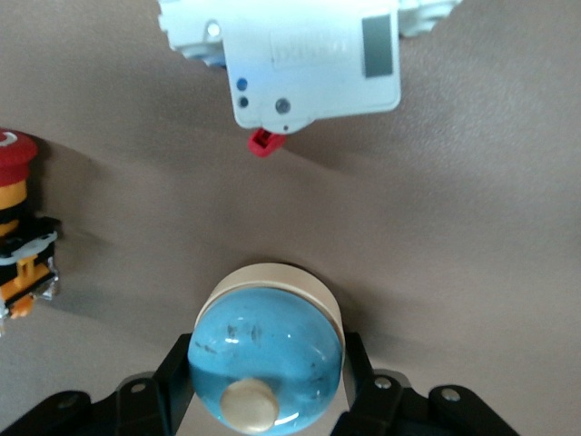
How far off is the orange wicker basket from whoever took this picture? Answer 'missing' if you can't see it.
missing
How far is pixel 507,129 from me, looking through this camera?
120 mm.
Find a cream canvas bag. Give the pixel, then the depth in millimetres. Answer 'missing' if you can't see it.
missing
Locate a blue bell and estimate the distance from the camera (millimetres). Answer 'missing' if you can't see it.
263,359, 119 mm
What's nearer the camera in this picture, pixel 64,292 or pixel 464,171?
Pixel 464,171 is in front.
